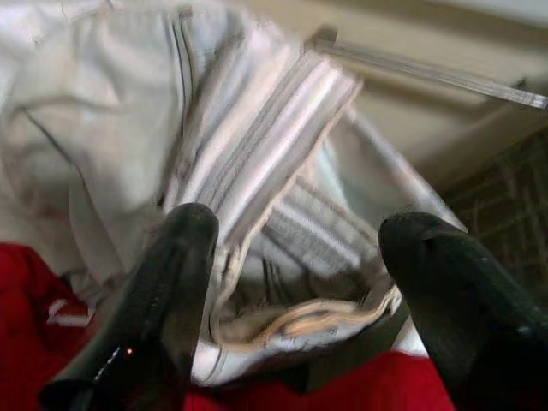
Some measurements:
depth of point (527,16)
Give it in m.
It's 0.236 m away.
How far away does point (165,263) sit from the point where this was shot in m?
0.066 m.
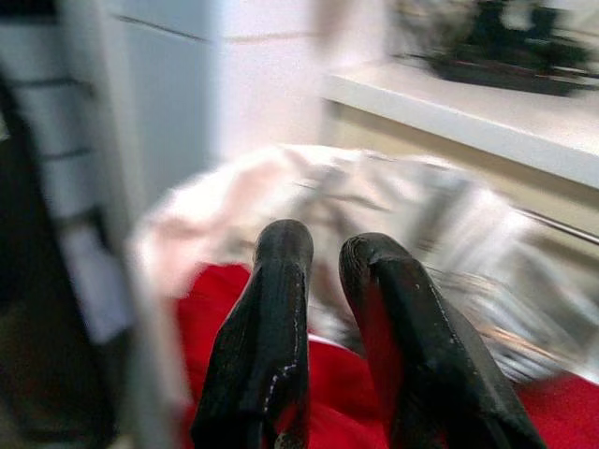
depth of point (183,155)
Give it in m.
It's 0.388 m away.
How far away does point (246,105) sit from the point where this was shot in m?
0.348 m.
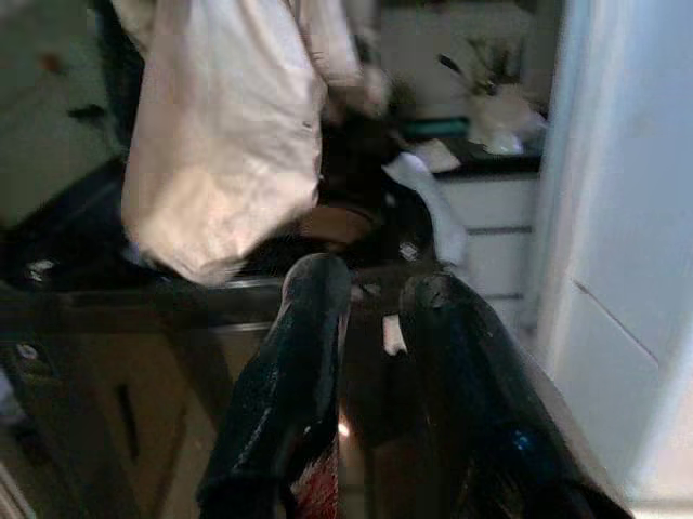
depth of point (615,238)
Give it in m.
It's 0.323 m away.
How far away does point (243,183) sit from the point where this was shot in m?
0.434 m.
